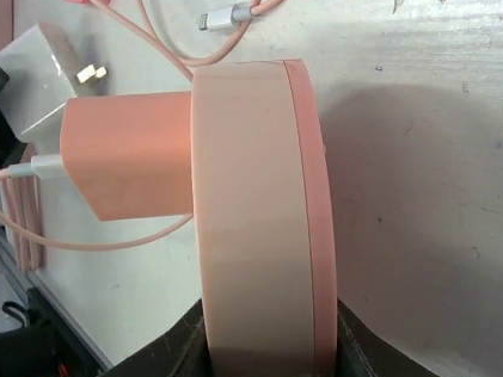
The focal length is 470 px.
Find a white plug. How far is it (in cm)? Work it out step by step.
Pixel: (48, 74)
Edges: (5, 117), (72, 45)
Apparent size = sqrt((72 - 5)**2 + (117 - 45)**2) = 98 px
True size ~ 6.5 cm
Depth = focal length * true size / apparent size = 470 * 6.5 / 98 = 31.2 cm
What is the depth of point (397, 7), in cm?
13.9
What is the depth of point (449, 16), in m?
0.127
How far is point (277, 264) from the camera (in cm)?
9.5
